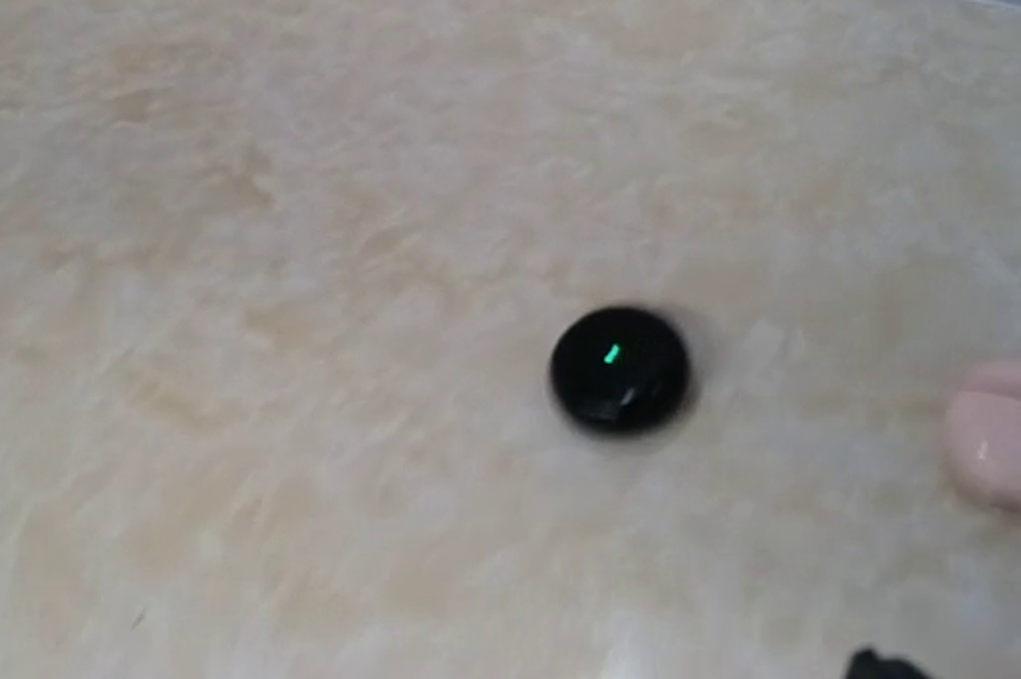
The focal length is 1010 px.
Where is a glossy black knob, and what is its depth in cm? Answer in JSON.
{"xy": [620, 362], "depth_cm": 33.8}
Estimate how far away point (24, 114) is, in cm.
61.2
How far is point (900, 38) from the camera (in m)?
0.415
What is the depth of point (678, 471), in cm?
32.7
